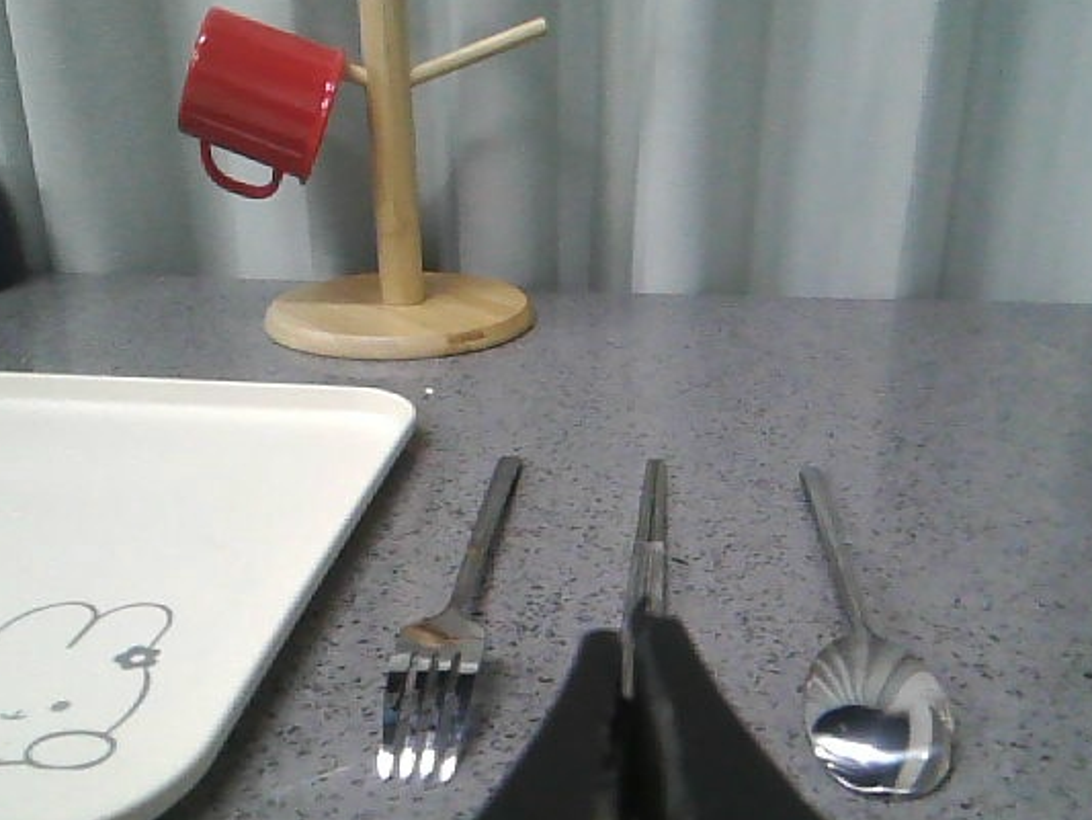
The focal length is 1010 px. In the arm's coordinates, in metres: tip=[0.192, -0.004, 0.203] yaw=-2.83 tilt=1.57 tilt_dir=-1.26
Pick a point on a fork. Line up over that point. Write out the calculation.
Fork: at (433, 667)
Going straight down, the gripper lands: below the image
Error right in the image: about -0.051 m
Error up in the image: about 0.125 m
Image right, in the arm's axes = (cos(yaw), sin(yaw)) = (cos(-2.83), sin(-2.83)) = (-0.952, -0.307)
Image up, in the arm's axes = (-sin(yaw), cos(yaw)) = (0.307, -0.952)
Move = error right * image right + error up * image up = -0.051 * (-0.952, -0.307) + 0.125 * (0.307, -0.952) = (0.087, -0.103) m
Goal = tip + move = (0.192, -0.004) + (0.087, -0.103) = (0.279, -0.107) m
Distance to move = sqrt(0.087^2 + (-0.103)^2) = 0.135 m
Lined up to begin with (within 0.02 m)? 0.135 >= 0.02, so no
